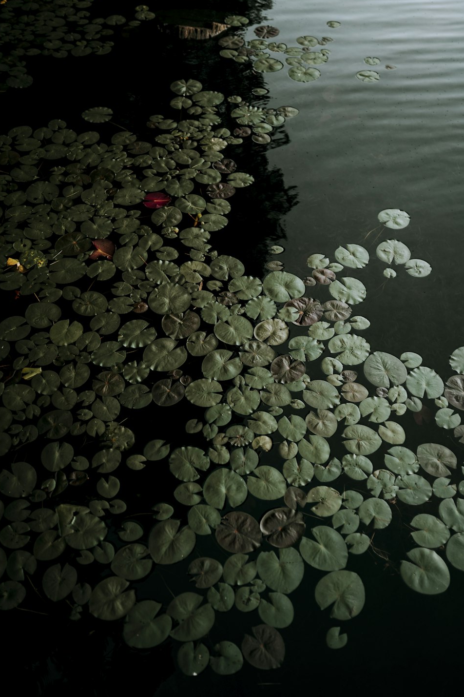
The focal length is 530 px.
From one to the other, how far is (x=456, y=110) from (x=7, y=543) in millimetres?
3077

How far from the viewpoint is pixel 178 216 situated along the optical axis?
7.53 ft

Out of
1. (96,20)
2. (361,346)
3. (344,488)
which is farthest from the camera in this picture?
(96,20)

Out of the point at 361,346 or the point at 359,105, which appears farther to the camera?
the point at 359,105

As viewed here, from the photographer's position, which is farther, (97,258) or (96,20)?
(96,20)

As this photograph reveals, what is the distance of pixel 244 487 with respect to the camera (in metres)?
1.57

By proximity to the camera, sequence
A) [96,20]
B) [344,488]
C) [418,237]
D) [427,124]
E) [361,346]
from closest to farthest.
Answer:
[344,488] → [361,346] → [418,237] → [427,124] → [96,20]

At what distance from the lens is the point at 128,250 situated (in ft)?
7.10

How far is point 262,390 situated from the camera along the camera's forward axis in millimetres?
1789

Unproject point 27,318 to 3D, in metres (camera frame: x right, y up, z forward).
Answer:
(-0.76, 0.11, 1.98)

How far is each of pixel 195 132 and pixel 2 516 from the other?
6.59ft

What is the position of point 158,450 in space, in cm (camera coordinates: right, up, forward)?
(-23, -32, 166)

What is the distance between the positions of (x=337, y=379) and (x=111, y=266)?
3.25 feet

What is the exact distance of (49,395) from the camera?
70.1 inches

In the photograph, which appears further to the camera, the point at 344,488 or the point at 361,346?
the point at 361,346

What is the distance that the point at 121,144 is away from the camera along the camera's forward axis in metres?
2.61

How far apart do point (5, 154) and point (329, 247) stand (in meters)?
1.61

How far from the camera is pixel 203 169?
8.25 ft

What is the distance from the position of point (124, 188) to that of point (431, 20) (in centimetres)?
267

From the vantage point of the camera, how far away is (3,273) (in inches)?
83.4

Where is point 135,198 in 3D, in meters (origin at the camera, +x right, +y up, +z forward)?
(-0.43, 0.66, 2.36)

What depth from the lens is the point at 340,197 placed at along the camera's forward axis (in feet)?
8.27

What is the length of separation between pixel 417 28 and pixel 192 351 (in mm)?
3049
